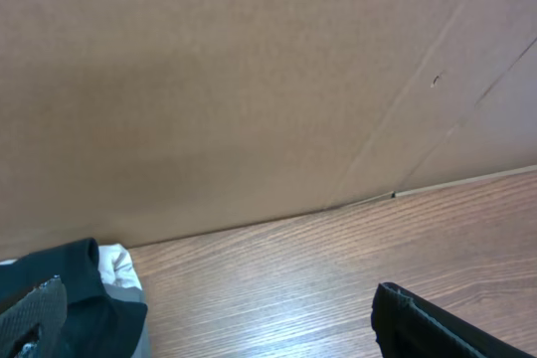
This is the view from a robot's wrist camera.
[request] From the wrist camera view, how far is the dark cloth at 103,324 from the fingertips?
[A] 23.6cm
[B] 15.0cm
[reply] A
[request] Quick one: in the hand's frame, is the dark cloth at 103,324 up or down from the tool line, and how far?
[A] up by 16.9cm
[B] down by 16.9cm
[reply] B
